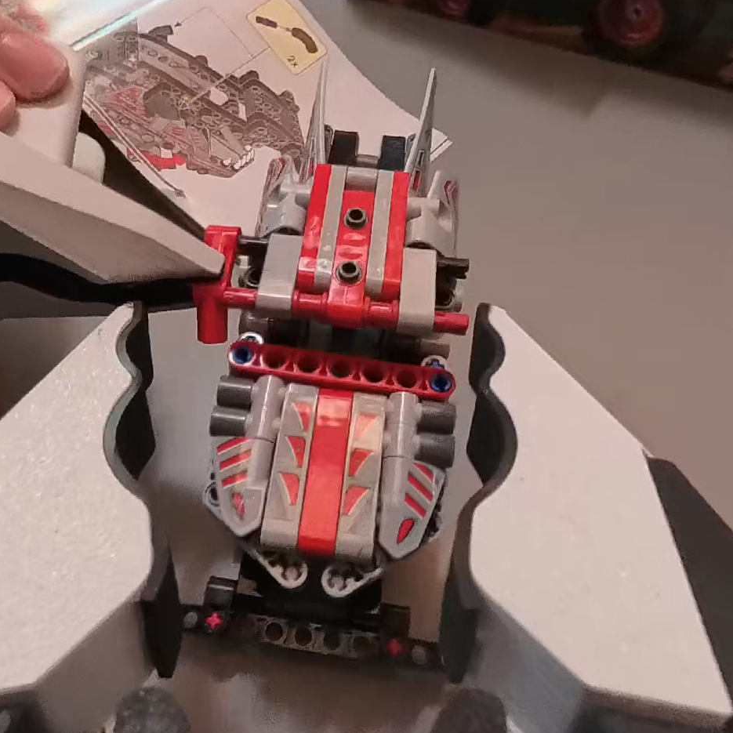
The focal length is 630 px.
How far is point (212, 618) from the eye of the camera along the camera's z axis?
16.9 cm

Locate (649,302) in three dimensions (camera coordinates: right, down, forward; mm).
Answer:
(112, -25, 267)

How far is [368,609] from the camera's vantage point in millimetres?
175

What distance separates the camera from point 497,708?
61 millimetres

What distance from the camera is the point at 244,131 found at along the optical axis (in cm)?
28.5

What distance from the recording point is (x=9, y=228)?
12.5 centimetres

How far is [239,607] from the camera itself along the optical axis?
17.6 cm

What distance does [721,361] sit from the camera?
0.25 m

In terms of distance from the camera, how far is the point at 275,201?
0.16 m

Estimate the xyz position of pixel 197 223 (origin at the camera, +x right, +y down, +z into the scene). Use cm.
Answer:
(-7.3, -6.0, 26.3)

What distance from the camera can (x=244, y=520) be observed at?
0.13 meters
